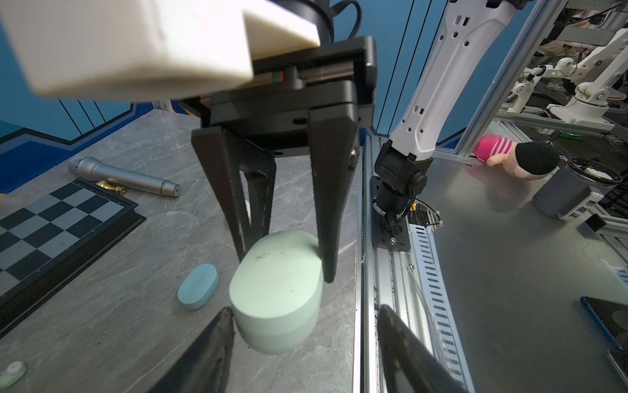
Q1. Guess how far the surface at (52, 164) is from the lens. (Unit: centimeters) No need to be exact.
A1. approximately 53 centimeters

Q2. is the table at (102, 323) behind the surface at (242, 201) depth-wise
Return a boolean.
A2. true

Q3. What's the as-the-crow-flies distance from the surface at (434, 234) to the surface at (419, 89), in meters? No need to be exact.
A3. approximately 0.27 meters

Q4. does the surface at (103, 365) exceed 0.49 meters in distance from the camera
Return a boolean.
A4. false

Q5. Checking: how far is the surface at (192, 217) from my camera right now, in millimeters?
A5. approximately 433 millimeters

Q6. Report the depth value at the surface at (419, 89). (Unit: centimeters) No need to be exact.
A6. approximately 33 centimeters

